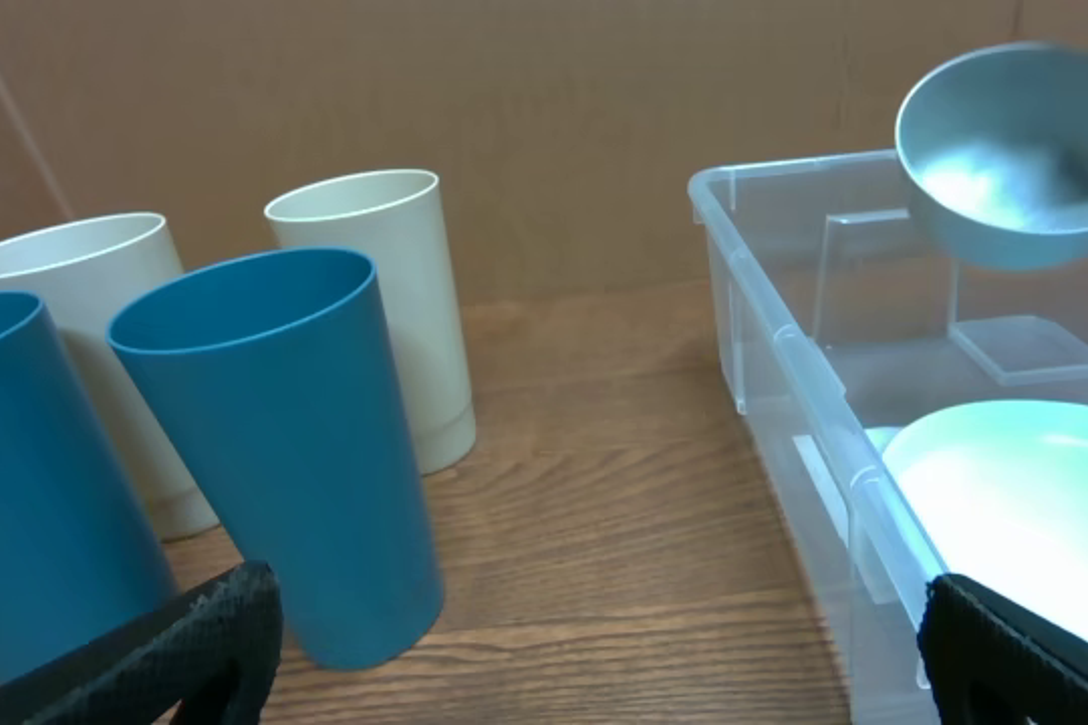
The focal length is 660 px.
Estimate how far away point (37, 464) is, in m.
0.23
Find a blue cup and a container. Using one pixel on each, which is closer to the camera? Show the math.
Blue cup: at (248, 343), depth ≈ 19.9 cm
Container: at (875, 333), depth ≈ 47.2 cm
Depths: 19.9 < 47.2
Closer: blue cup
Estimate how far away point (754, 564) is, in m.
0.31
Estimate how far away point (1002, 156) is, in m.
0.35
